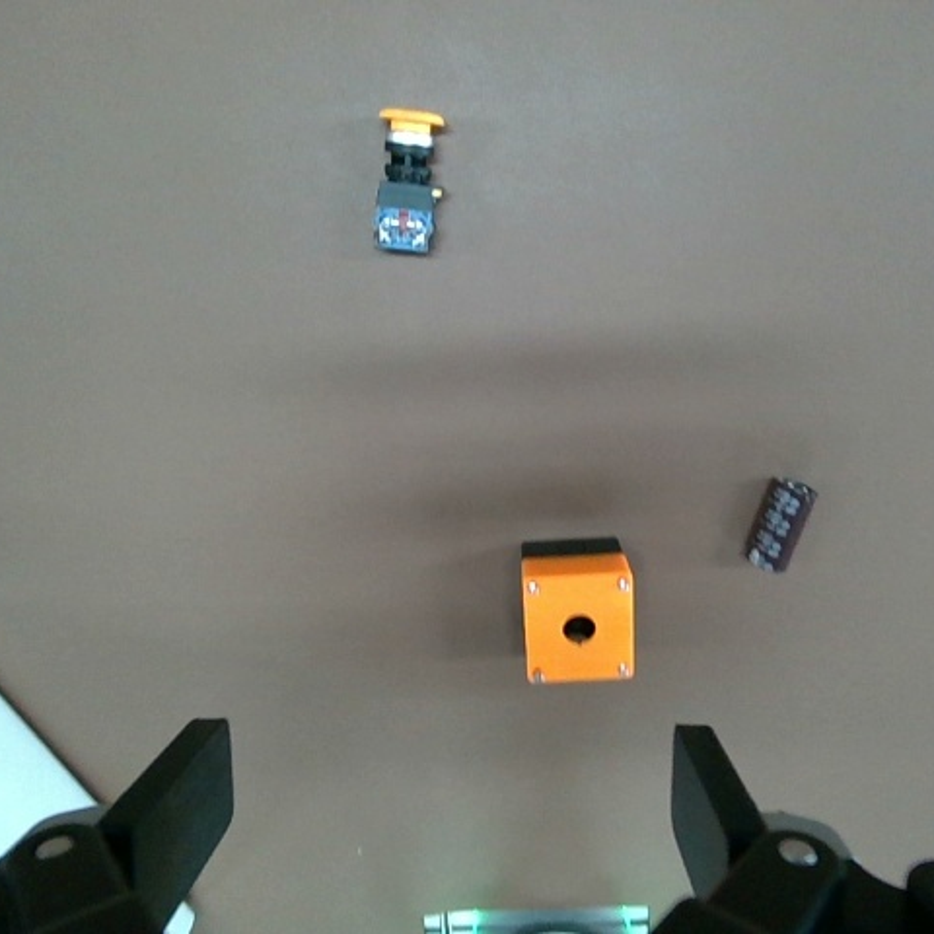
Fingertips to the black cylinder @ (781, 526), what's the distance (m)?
0.409 m
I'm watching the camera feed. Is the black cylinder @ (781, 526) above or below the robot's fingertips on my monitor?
above
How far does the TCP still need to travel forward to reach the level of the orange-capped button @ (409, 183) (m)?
0.313 m
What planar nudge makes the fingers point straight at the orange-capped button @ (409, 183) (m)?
left 0.046 m / up 0.197 m
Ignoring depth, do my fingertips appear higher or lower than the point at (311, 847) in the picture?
higher
